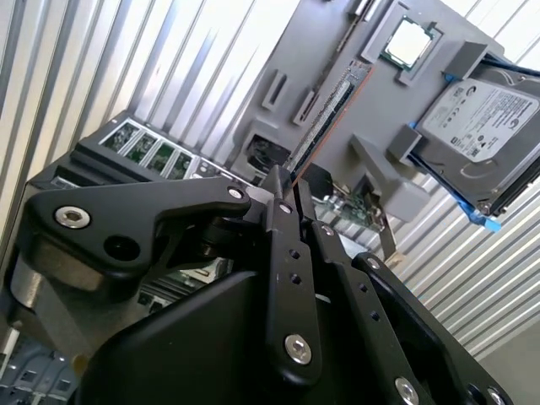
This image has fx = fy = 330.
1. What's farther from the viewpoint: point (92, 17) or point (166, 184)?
Point (92, 17)
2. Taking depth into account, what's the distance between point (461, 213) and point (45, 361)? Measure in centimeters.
About 53 cm
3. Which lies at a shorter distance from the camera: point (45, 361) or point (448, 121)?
Point (448, 121)
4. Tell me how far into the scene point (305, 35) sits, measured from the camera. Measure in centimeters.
About 32 cm
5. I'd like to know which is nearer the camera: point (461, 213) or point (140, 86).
Point (140, 86)
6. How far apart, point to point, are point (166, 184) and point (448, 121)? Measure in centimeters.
About 31 cm
